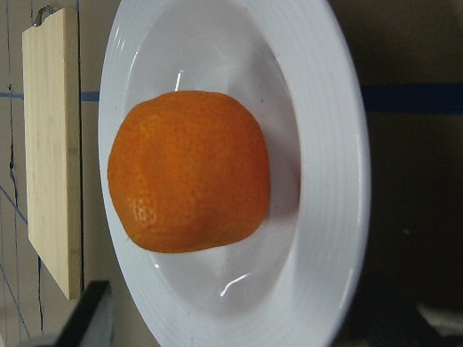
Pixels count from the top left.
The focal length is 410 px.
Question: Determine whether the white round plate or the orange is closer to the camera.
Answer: the orange

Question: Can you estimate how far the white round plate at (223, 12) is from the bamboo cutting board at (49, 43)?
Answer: 363 mm

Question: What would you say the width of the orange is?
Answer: 69 mm

